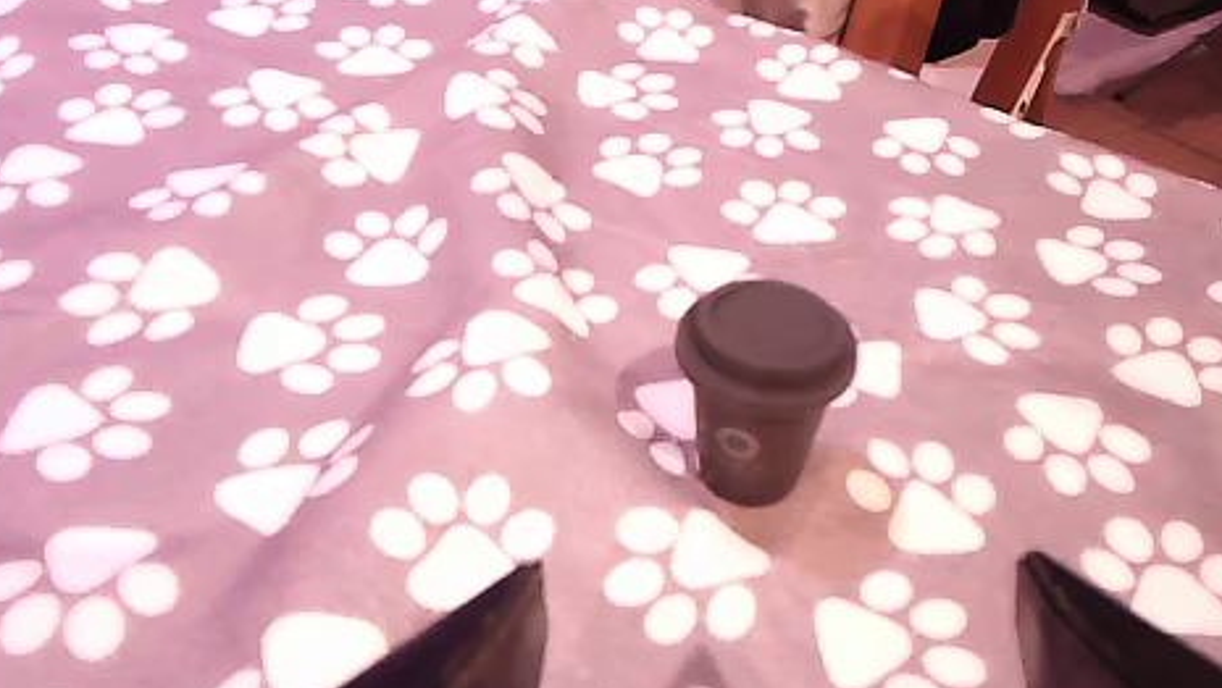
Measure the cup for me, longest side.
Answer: 4.5 centimeters
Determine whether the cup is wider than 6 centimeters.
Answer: no
